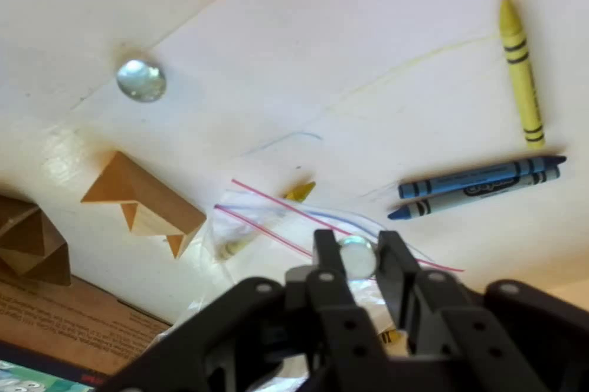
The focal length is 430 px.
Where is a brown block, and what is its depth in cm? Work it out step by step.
Pixel: (159, 214)
Edges: (99, 175), (190, 240)
Span in the image = √((190 − 99)² + (240 − 175)²) = 112 px
Actual span ≈ 5.4 cm
Depth = focal length × actual span ÷ span in the image = 430 × 5.4 ÷ 112 = 20.7 cm
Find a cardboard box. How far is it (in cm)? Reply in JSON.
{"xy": [62, 330], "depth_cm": 25.1}
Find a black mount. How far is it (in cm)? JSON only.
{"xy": [523, 361], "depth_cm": 8.6}
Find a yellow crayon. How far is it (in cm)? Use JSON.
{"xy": [510, 25], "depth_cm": 16.3}
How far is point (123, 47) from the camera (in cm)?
16.0
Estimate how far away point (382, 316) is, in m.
0.358
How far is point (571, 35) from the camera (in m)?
0.173
